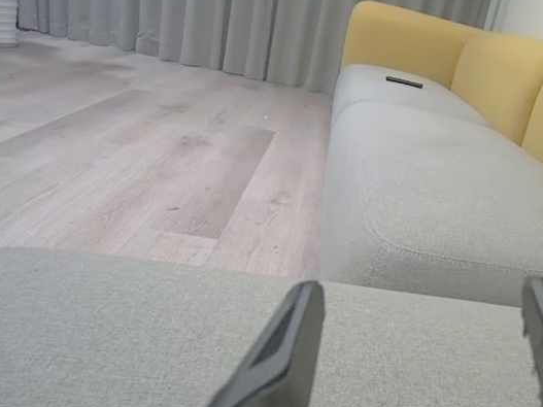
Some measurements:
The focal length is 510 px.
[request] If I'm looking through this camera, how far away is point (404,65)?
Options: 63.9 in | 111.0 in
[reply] 111.0 in
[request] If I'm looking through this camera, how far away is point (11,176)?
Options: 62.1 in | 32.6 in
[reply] 62.1 in
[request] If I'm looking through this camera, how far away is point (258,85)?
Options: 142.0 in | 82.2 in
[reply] 142.0 in
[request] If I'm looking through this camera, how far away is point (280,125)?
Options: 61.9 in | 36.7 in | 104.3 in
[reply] 104.3 in
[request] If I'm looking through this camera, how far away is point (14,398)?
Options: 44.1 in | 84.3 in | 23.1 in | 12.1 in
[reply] 12.1 in
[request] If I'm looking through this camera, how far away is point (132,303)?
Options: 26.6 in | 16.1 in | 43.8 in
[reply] 16.1 in
